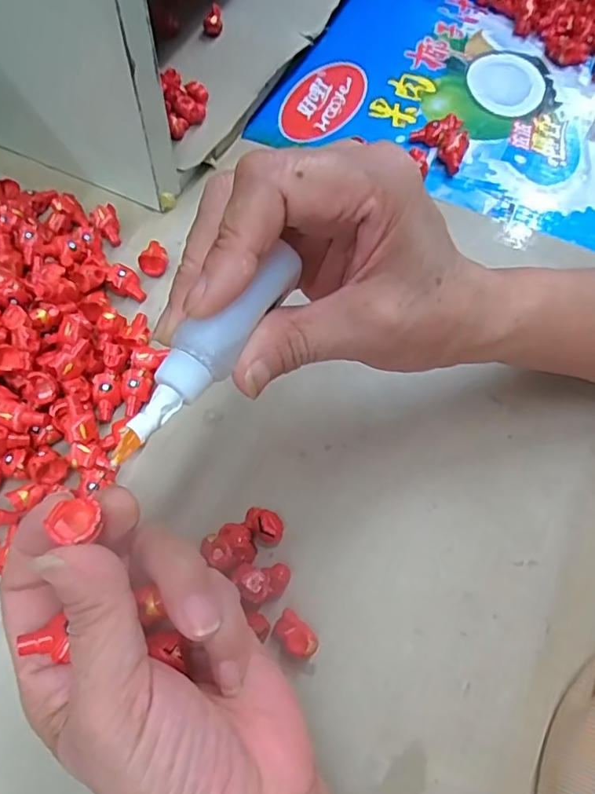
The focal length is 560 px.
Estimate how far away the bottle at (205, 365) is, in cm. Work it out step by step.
Opposite edges: (288, 245), (113, 467)
True span ≈ 9.2 cm
Span in the image = √((288 − 113)² + (467 − 245)²) = 283 px
Depth = focal length × true span ÷ span in the image = 560 × 9.2 ÷ 283 = 18.2 cm
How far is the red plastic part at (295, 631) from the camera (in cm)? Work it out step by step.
Opposite edges: (276, 620), (314, 654)
True span ≈ 2.2 cm
Span in the image = √((314 − 276)² + (654 − 620)²) = 51 px
Depth = focal length × true span ÷ span in the image = 560 × 2.2 ÷ 51 = 24.2 cm
